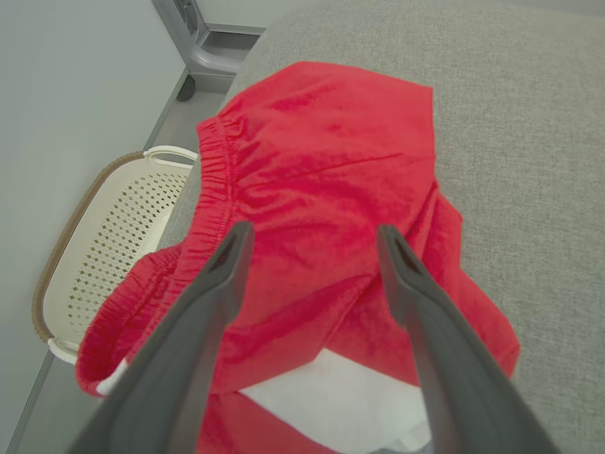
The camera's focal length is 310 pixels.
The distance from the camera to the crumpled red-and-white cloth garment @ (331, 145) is 16.1 centimeters.
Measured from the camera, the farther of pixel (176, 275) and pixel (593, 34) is pixel (593, 34).
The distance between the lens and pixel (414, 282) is 8.0 centimeters.
